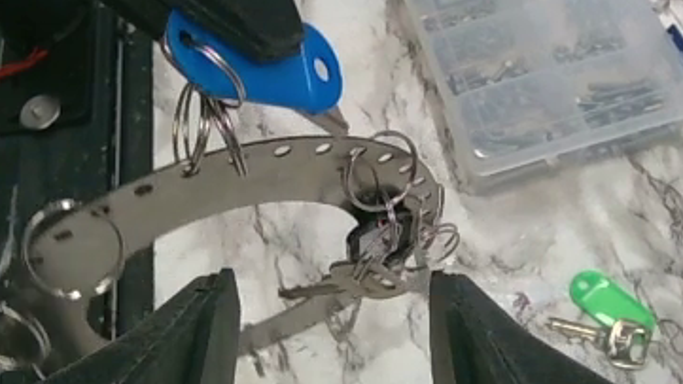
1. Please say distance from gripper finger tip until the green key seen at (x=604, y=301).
Approximately 0.288 m.
